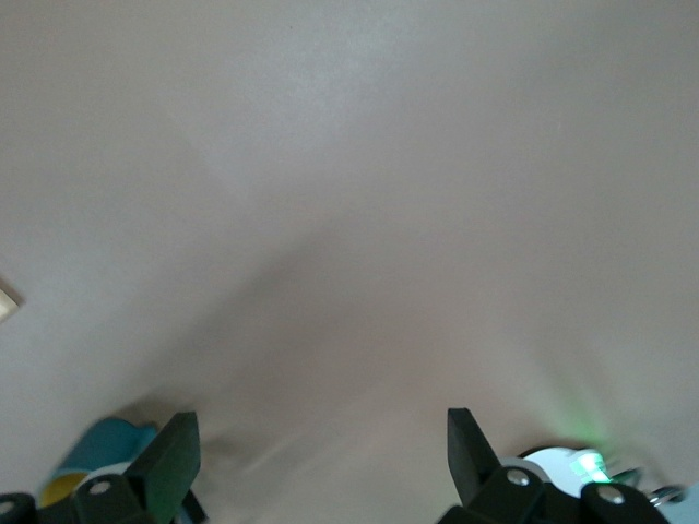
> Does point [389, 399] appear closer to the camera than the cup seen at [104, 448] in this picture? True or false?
false
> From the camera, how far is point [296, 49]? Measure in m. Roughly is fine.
In camera coordinates, point [296, 49] has a depth of 0.46m.
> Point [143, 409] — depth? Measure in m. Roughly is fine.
Point [143, 409] is at a depth of 0.55m.
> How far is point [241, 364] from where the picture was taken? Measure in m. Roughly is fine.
Relative to the camera, point [241, 364] sits at a depth of 0.55m.
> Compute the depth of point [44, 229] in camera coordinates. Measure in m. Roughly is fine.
Measured from the camera, point [44, 229] is 0.47m away.
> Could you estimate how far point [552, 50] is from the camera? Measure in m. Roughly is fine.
The camera sees point [552, 50] at a depth of 0.49m.
